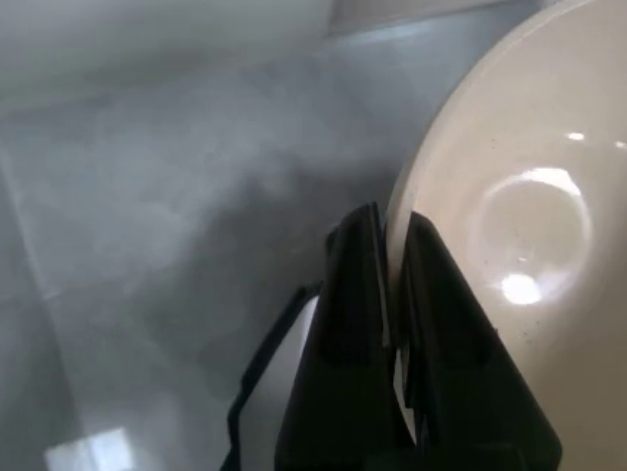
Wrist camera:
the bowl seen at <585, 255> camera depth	15.8 cm
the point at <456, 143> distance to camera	13.2 cm
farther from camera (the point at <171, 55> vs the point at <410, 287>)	the point at <171, 55>
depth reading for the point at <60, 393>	65.7 cm
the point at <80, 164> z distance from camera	66.2 cm
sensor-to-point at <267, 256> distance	68.8 cm
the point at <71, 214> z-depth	66.6 cm
